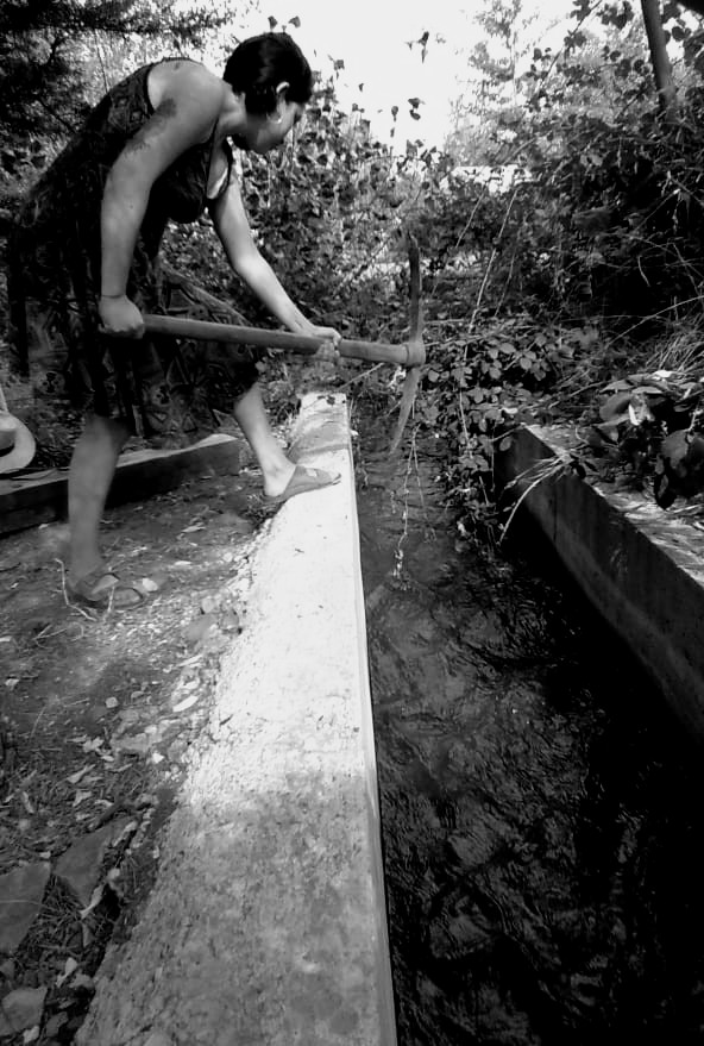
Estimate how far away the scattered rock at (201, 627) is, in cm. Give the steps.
Edges: (212, 614), (186, 641)
Real size ≈ 11.3 cm
Size in pixels = √((212 − 186)² + (641 − 614)²) = 37 px
Focal length ≈ 620 px
Depth = focal length × real size / size in pixels = 620 × 11.3 / 37 = 189.4 cm
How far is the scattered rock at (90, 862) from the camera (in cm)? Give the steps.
Edges: (126, 817), (81, 907)
Real size ≈ 18.3 cm
Size in pixels = √((126 − 81)² + (907 − 817)²) = 101 px
Depth = focal length × real size / size in pixels = 620 × 18.3 / 101 = 112.3 cm
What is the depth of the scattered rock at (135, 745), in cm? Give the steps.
Edges: (113, 749), (154, 742)
Real size ≈ 9.6 cm
Size in pixels = √((154 − 113)² + (749 − 742)²) = 42 px
Depth = focal length × real size / size in pixels = 620 × 9.6 / 42 = 141.7 cm
